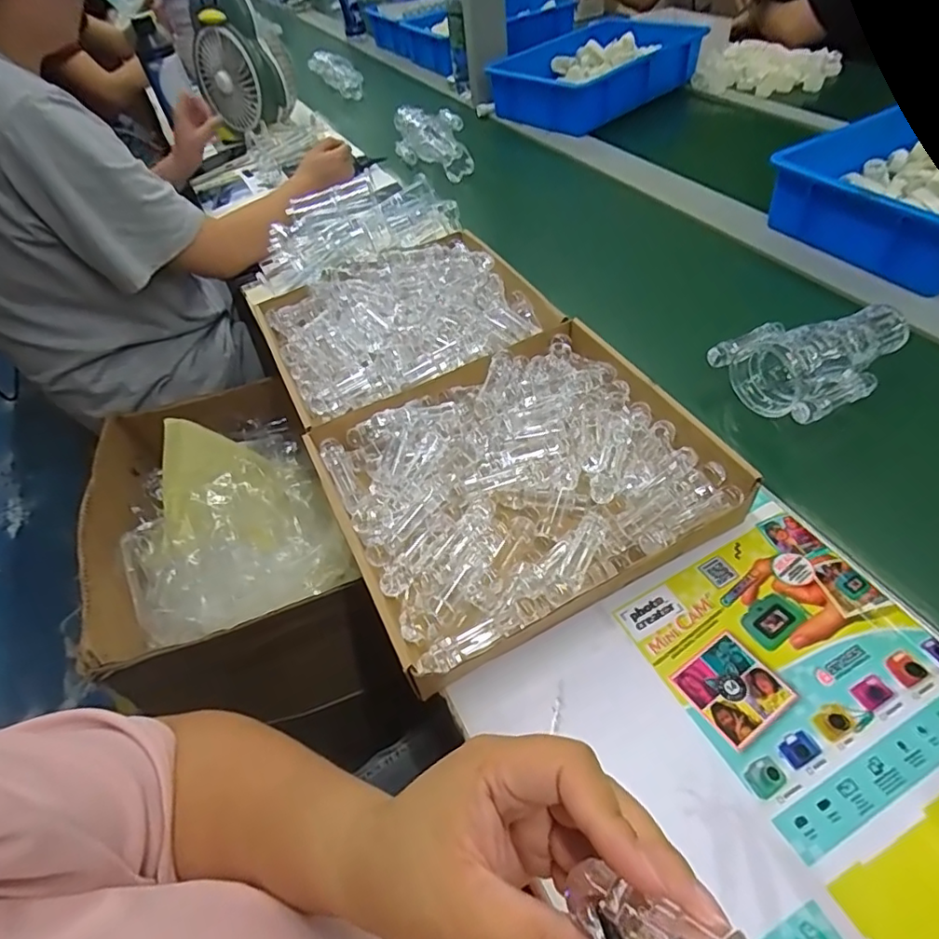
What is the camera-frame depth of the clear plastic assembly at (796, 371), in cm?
57.3
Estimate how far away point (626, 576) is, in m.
0.479
